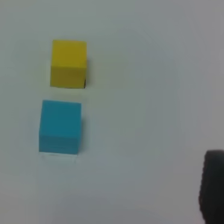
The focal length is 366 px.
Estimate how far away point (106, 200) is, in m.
0.360
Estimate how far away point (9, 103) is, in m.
0.423
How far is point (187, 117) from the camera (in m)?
0.428
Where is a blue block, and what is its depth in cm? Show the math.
Location: (61, 126)
Opposite edges: (58, 153), (62, 102)
Size in the image = √((62 − 58)² + (153 − 102)²) = 51 px
Real size ≈ 5.4 cm
Distance = focal length × real size ÷ size in the image = 366 × 5.4 ÷ 51 = 38.8 cm
